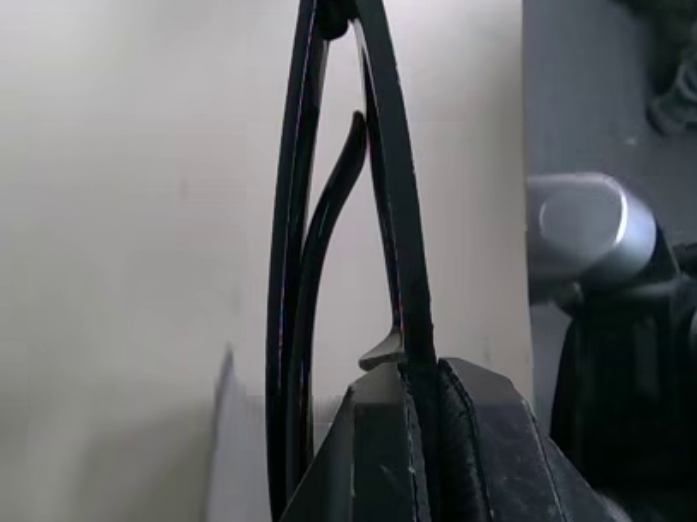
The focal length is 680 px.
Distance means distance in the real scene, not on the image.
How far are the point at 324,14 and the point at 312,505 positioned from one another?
7.9 cm

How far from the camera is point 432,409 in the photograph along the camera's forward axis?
0.08 m

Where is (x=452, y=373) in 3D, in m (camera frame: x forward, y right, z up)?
(0.084, 0.013, -0.014)

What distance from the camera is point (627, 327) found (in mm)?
415

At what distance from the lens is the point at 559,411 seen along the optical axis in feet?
1.44

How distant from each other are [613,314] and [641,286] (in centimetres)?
3.1

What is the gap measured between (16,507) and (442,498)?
14.2 centimetres

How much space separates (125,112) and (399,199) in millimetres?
166

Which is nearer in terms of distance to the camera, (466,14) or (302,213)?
(302,213)

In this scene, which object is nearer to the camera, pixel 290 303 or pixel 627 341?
pixel 290 303

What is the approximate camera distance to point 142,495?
181mm

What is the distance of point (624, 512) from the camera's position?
1.232ft

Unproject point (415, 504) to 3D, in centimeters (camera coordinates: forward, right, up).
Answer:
(6.2, 0.6, -2.3)

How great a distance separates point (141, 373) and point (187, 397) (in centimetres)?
1.5

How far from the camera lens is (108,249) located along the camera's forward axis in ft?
0.68

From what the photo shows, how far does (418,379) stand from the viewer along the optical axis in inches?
3.25

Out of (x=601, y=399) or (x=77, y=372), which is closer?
(x=77, y=372)

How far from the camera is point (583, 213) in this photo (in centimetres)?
47.4

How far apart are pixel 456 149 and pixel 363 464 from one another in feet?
0.77

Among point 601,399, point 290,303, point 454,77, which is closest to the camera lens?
point 290,303

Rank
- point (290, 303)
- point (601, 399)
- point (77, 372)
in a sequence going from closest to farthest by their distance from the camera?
point (290, 303) < point (77, 372) < point (601, 399)

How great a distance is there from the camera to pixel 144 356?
0.649 feet

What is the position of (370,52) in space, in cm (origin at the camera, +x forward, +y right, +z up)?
(10.0, 0.3, 3.0)
